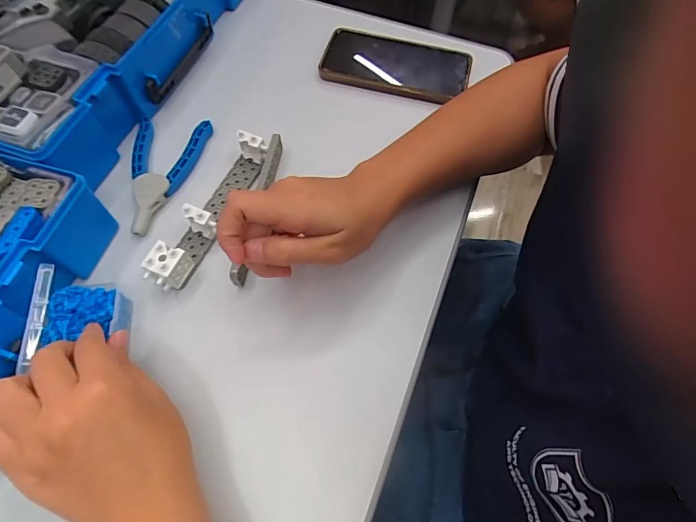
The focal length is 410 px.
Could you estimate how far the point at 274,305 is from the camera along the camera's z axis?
34.2 centimetres

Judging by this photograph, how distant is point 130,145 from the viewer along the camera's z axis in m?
0.401

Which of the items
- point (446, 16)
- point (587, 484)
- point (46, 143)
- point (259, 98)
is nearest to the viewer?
point (587, 484)

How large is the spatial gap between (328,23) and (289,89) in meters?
0.089

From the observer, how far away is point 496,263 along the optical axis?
19.16 inches

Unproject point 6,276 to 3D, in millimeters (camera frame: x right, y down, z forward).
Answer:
(-229, 10, 276)

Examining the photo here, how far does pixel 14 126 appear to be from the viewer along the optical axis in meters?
0.325

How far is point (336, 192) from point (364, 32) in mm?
279

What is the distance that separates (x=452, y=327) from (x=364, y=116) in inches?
10.04

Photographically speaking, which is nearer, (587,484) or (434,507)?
(587,484)

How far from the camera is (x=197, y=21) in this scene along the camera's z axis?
43.1 centimetres

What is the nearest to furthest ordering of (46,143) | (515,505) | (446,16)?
(515,505)
(46,143)
(446,16)

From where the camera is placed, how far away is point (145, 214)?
1.189 feet

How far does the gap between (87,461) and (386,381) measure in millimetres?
193

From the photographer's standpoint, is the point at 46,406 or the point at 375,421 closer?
the point at 46,406

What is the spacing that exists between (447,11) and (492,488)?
2.953 feet

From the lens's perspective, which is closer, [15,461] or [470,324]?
[15,461]

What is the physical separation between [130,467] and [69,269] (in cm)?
18.0

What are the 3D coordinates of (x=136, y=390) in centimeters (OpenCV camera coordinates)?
(-12.4, 7.6, 24.1)

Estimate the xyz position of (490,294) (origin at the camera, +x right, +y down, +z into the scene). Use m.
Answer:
(0.162, 0.037, 0.466)

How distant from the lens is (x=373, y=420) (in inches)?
11.88

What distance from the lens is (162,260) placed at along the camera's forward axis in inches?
12.52

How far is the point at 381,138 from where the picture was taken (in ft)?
1.564
